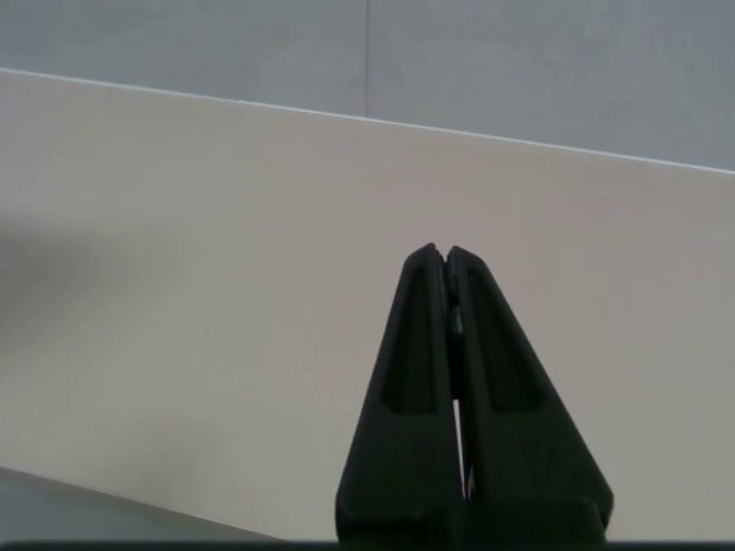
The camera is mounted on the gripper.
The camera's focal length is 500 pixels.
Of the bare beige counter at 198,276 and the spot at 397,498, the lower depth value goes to the spot at 397,498.
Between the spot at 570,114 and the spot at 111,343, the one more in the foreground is the spot at 111,343.
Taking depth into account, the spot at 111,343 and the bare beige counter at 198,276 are nine centimetres apart.
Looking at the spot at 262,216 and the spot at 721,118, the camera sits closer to the spot at 262,216.
